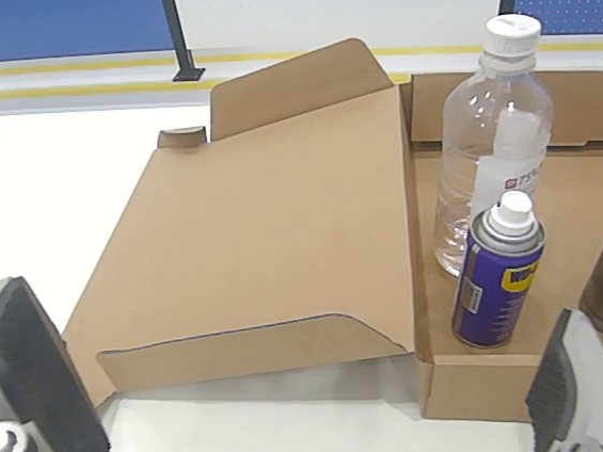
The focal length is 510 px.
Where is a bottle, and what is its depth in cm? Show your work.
Location: (495, 120)
Endpoints: (442, 141), (546, 149)
Size in pixels = √((546 − 442)² + (149 − 141)²) = 104 px
True size ≈ 6.2 cm
Depth = focal length × true size ÷ size in pixels = 510 × 6.2 ÷ 104 = 30.4 cm
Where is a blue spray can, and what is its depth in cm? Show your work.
Location: (505, 241)
Endpoints: (463, 261), (533, 275)
Size in pixels = √((533 − 463)² + (275 − 261)²) = 71 px
True size ≈ 4.1 cm
Depth = focal length × true size ÷ size in pixels = 510 × 4.1 ÷ 71 = 29.5 cm
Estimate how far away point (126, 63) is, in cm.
267.9
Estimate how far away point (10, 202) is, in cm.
53.7
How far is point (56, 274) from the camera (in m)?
0.45
